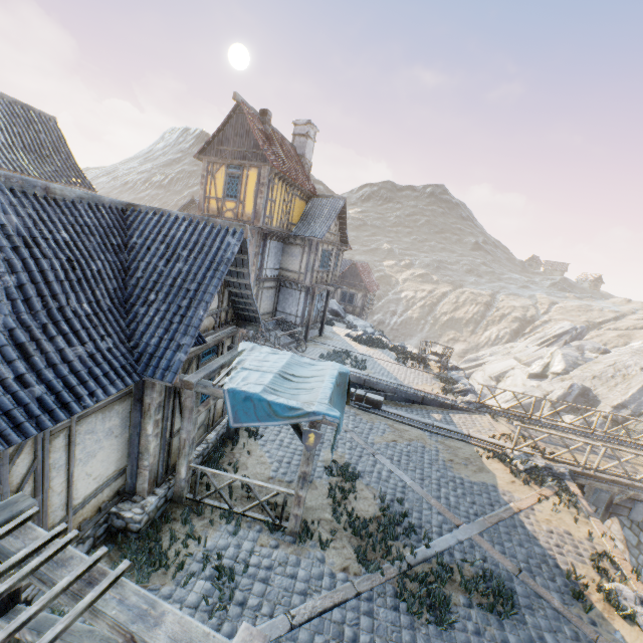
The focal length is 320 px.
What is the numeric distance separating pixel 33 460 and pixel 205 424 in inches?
187

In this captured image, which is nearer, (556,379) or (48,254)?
(48,254)

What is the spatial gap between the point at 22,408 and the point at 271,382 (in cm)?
425

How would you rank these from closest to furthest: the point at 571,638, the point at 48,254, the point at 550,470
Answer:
the point at 48,254, the point at 571,638, the point at 550,470

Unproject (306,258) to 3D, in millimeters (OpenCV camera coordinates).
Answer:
(-944, -4068, 20828)

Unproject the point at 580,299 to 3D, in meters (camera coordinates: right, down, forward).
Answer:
(59.35, -4.96, 73.75)

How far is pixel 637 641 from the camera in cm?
630

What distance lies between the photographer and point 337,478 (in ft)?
30.4

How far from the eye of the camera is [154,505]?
6.80 meters

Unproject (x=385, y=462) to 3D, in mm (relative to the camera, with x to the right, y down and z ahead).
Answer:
(2071, 4583, 10438)

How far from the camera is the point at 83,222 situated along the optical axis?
645 cm

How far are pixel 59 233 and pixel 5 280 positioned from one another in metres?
1.57

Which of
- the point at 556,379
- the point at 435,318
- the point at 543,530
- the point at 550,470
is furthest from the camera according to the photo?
the point at 435,318

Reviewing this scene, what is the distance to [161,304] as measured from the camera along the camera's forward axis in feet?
21.6

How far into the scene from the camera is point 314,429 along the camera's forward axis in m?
6.57

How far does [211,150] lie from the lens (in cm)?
1748

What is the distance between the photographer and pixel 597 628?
6406mm

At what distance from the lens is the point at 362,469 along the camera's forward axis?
32.4ft

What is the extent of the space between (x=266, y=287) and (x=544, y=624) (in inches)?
718

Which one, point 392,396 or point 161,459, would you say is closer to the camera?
point 161,459

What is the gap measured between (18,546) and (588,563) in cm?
1138

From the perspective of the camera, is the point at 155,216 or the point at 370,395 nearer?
the point at 155,216

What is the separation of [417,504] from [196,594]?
5812mm
